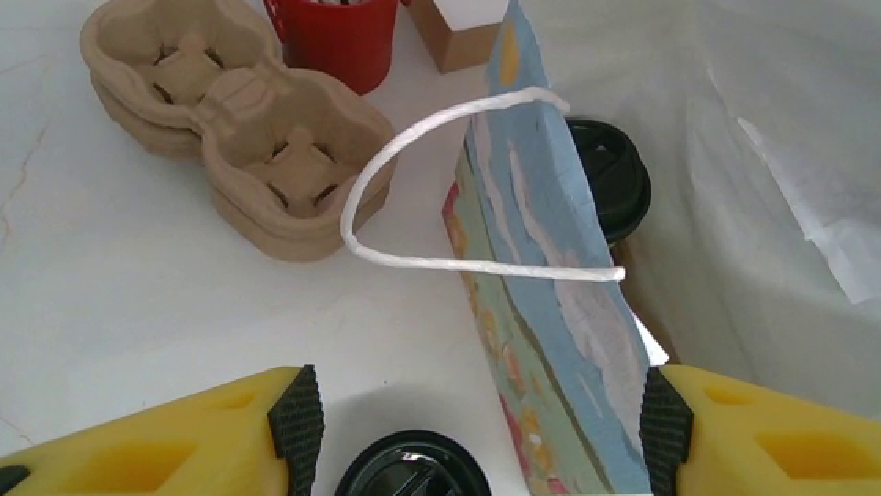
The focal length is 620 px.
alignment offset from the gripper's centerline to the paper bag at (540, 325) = right by 3.1cm, down by 12.4cm
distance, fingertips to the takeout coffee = 29.8cm
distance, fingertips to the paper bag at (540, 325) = 20.8cm
